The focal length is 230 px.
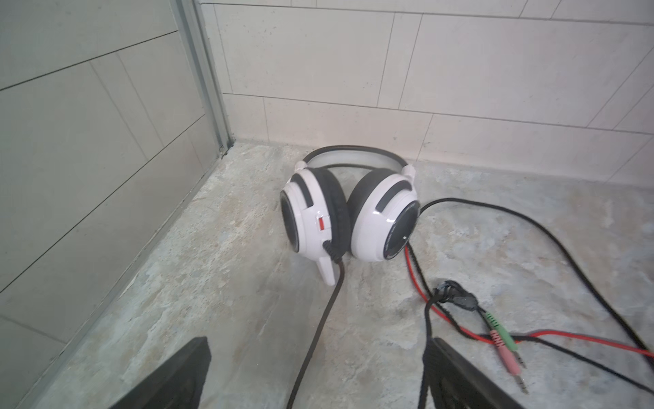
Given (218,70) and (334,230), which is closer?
(334,230)

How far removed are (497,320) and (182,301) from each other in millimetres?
333

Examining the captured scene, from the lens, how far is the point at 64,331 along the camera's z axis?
0.833ft

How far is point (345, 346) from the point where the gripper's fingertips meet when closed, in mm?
144

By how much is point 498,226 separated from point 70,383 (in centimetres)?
50.2

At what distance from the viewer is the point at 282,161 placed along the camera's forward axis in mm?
417

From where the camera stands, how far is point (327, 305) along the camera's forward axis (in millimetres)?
245

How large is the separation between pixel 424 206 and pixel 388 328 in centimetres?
17.7

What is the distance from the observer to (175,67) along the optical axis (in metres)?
0.363

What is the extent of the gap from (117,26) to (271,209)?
274 mm

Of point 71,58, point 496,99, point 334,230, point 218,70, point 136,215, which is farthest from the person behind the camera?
point 218,70

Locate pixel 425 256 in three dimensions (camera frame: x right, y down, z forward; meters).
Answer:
(0.137, 0.046, 0.287)

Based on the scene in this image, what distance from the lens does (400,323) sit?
0.234 metres

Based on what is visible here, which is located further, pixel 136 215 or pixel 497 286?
pixel 136 215

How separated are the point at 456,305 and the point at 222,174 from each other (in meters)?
0.377

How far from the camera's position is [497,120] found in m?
0.386

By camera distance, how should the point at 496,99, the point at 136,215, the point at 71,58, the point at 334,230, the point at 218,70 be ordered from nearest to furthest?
1. the point at 334,230
2. the point at 71,58
3. the point at 136,215
4. the point at 496,99
5. the point at 218,70

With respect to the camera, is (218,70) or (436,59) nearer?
(436,59)

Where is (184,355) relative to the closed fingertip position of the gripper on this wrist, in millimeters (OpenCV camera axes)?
(-45, -6, -14)

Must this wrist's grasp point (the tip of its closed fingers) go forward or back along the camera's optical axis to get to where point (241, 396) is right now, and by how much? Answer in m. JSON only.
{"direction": "forward", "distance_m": 0.100}

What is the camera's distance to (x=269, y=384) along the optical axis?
199 mm

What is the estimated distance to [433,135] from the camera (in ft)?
1.383

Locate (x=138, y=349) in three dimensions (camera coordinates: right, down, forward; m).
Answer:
(-0.167, 0.116, 0.216)

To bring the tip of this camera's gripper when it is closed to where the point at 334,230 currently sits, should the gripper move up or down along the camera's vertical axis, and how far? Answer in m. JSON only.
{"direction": "up", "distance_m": 0.039}

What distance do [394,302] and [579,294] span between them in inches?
8.37

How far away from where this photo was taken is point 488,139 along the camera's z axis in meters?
0.409

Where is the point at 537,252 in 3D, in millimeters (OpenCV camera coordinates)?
(286, 41, 295)
